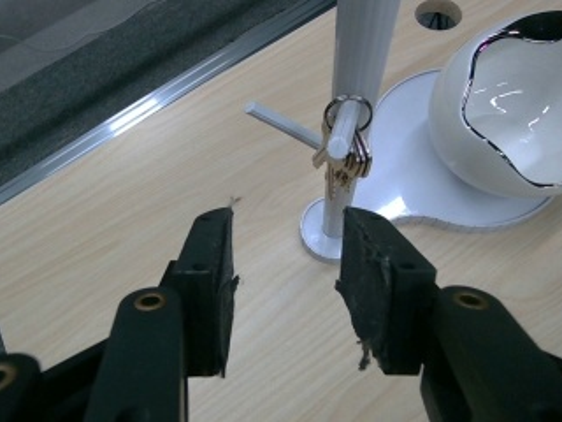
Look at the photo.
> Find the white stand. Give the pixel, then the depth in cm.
(352, 88), 15.8 centimetres
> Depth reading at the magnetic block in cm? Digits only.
not in the image
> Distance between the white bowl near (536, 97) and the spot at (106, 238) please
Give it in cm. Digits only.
40.6
